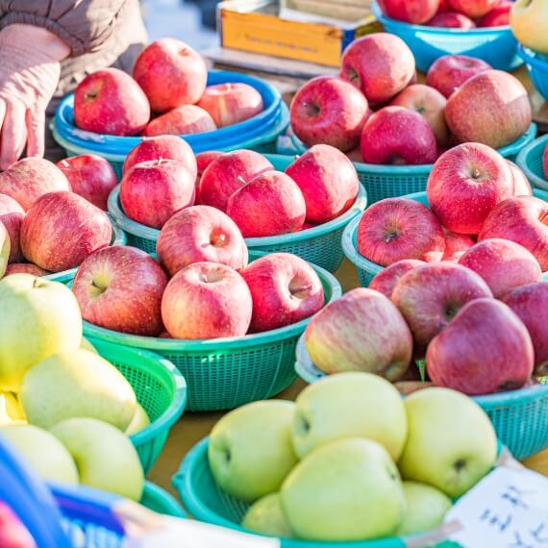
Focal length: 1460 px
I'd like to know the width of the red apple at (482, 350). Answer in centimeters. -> about 8.5 centimetres
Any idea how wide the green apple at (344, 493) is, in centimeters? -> about 8.3 centimetres
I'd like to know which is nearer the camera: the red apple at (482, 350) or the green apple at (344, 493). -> the green apple
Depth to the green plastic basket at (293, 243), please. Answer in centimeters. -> about 151.5 centimetres
